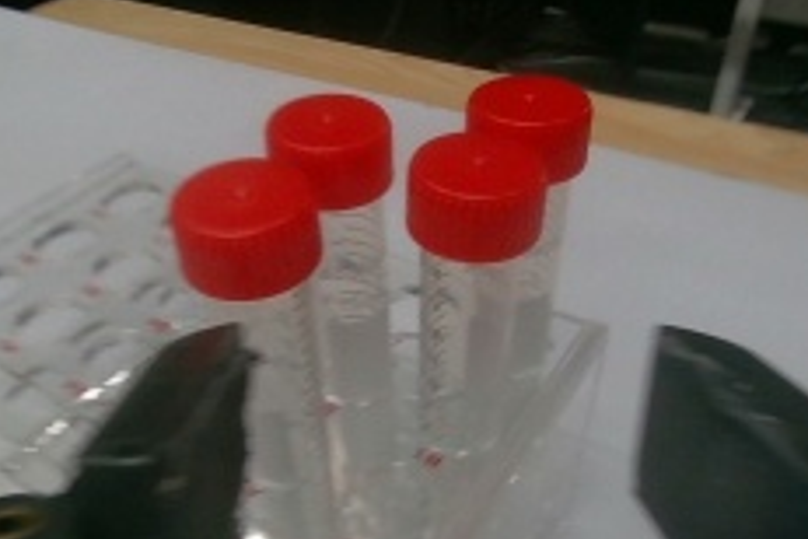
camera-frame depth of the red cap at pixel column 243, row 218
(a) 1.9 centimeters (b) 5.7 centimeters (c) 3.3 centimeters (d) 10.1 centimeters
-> d
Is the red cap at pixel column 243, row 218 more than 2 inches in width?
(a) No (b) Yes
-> a
